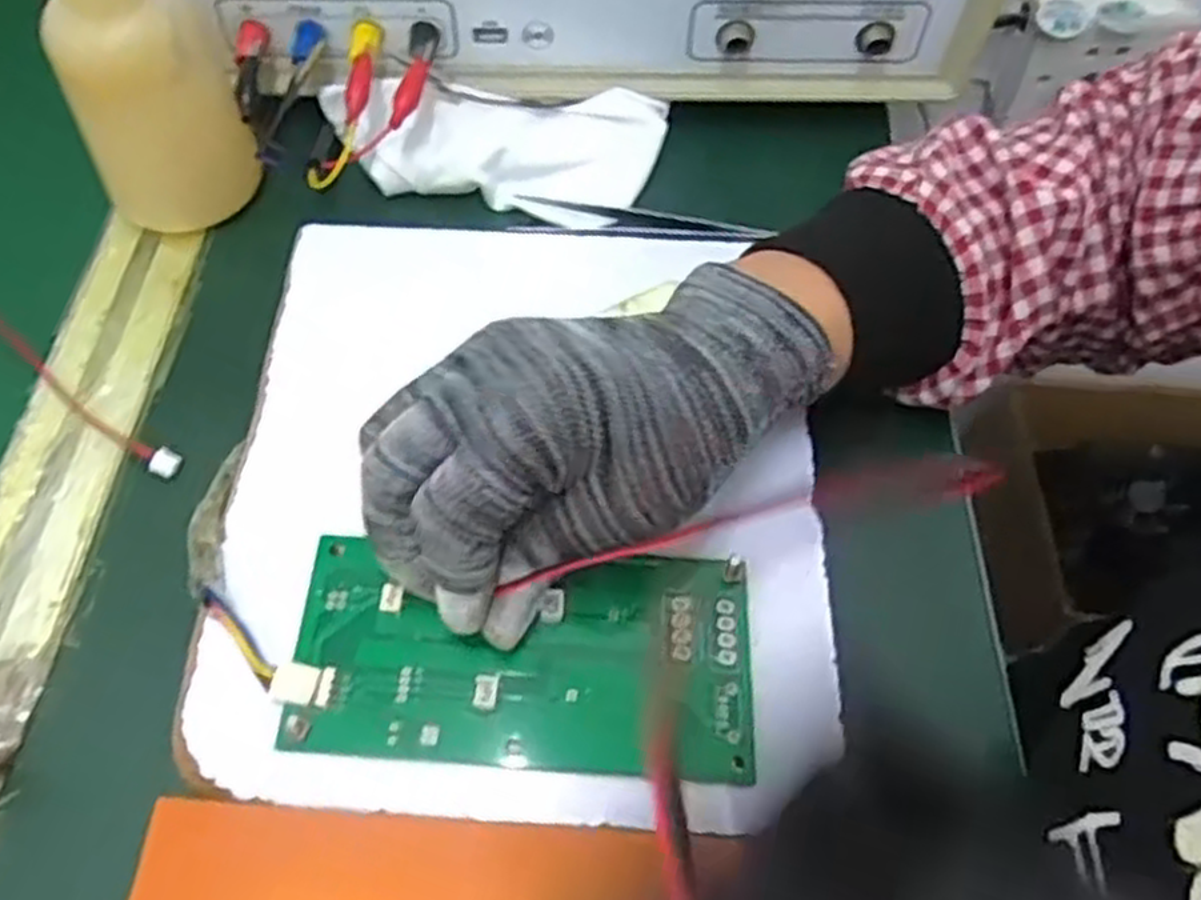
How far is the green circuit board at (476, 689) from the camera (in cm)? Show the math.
Edge pixels: (295, 642), (749, 675)
Physical size ≈ 13.6 cm
Size in pixels = sqrt((749 - 295)^2 + (675 - 642)^2) = 455 px
Focal length ≈ 960 px
Depth = focal length * physical size / size in pixels = 960 * 13.6 / 455 = 28.7 cm
